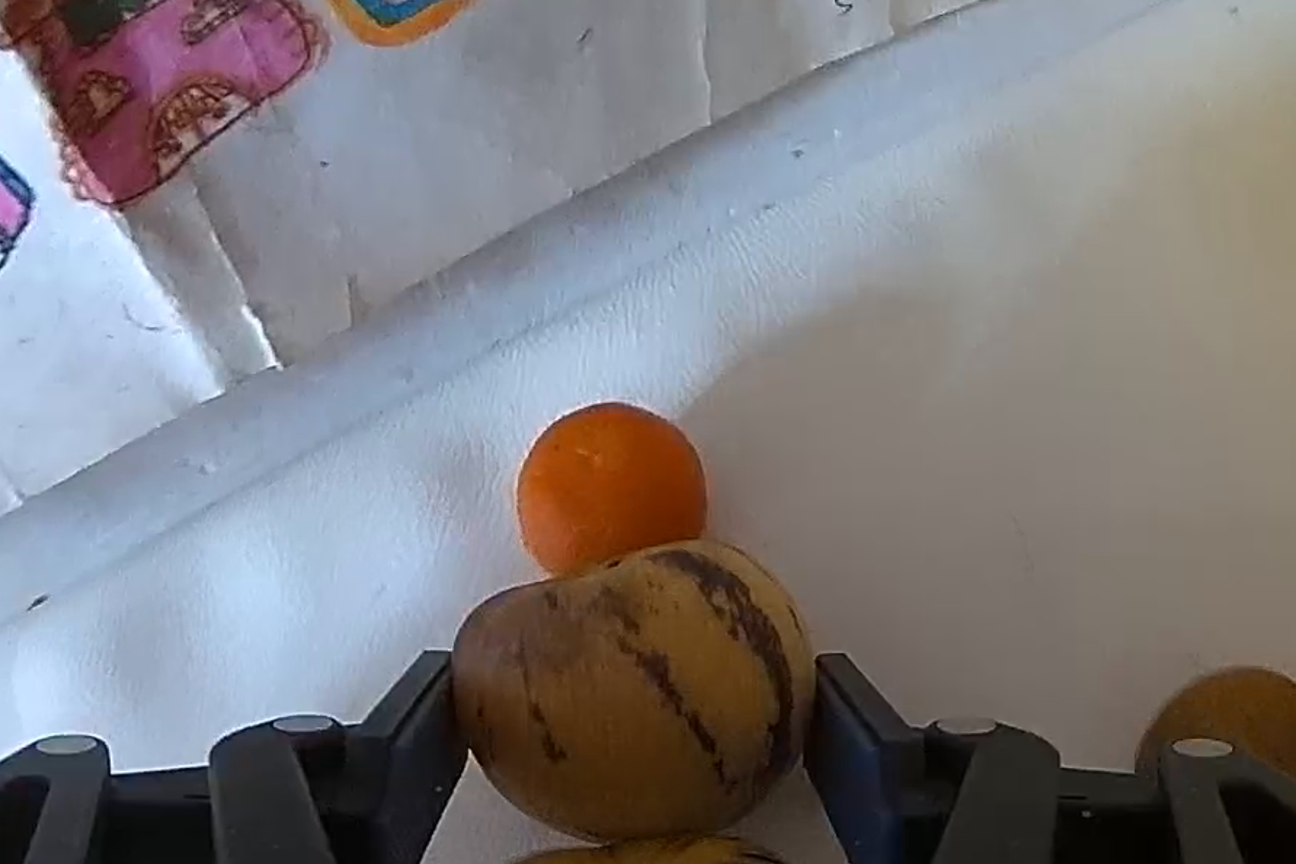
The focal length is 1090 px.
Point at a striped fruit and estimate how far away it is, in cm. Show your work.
Pixel: (642, 694)
Endpoints: (473, 752), (810, 651)
Span in pixels = sqrt((810 - 473)**2 + (752 - 651)**2) = 352 px
Real span ~ 4.2 cm
Depth = focal length * real span / span in pixels = 1090 * 4.2 / 352 = 13.0 cm
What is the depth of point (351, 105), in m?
0.178
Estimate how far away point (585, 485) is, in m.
0.181
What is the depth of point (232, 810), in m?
0.080
